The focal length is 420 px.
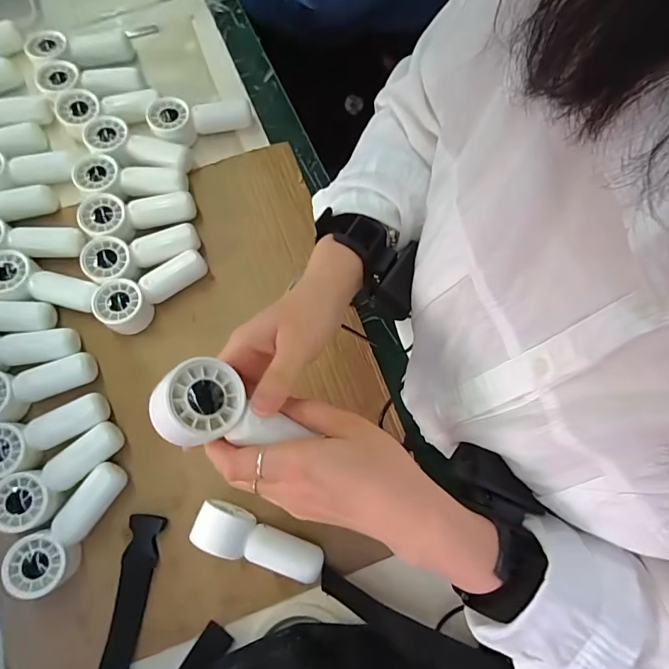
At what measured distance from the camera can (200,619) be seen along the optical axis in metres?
0.359

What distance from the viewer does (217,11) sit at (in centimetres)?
53.6

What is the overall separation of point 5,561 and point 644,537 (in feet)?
1.473

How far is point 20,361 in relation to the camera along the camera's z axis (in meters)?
0.397

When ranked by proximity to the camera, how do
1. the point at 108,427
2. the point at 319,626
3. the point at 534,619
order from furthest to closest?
the point at 108,427 > the point at 319,626 > the point at 534,619

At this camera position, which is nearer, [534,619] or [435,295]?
[534,619]

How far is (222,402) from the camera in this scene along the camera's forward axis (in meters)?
0.245

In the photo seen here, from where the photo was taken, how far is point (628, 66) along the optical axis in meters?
0.188

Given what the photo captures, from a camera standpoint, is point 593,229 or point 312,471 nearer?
point 593,229

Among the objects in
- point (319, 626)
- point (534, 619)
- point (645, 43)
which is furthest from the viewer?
point (319, 626)

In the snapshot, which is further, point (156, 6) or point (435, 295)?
point (156, 6)

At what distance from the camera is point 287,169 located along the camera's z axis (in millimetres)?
475

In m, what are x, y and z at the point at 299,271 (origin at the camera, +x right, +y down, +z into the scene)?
(-0.037, -0.066, 0.445)

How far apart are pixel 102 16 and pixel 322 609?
72.0 centimetres

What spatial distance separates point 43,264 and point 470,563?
1.541 ft

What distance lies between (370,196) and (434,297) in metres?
0.099

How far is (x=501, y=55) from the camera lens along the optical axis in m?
0.203

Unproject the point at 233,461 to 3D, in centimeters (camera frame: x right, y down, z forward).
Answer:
(-5.8, 7.3, 24.4)

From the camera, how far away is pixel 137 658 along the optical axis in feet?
1.147

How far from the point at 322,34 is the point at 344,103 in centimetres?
9.6

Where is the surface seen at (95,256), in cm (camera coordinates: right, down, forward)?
(-23.4, -7.6, 41.3)

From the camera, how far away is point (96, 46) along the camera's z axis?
0.496m

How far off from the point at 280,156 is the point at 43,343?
0.312 meters
